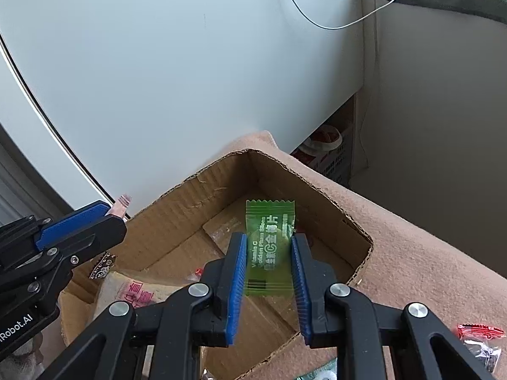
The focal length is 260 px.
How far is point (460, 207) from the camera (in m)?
0.601
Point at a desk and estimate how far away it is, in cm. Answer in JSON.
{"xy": [432, 245], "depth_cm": 20.8}
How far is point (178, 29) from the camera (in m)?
0.246
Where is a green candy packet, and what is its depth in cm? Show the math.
Pixel: (269, 245)
Edge pixels: (268, 295), (270, 200)
Span in the image = √((270 − 268)² + (295 − 200)²) = 95 px
Physical span ≈ 4.6 cm
Depth = focal length × physical span / span in the image = 260 × 4.6 / 95 = 12.6 cm
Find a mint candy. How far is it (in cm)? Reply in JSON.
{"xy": [316, 378], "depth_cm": 15.4}
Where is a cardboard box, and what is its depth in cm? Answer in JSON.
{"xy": [179, 245], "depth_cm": 26.5}
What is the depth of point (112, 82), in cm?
22.1
